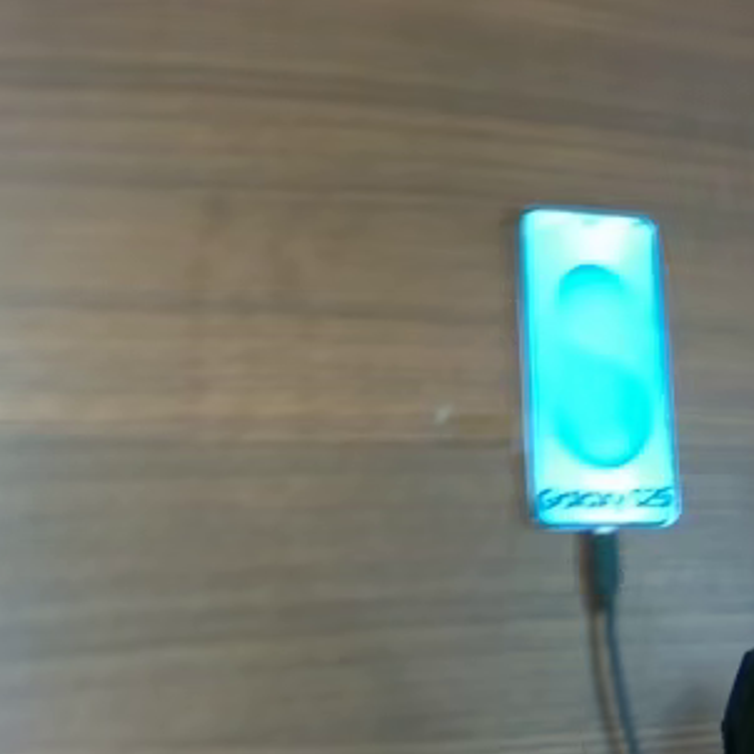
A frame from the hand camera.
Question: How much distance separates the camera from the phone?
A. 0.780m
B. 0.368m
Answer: B

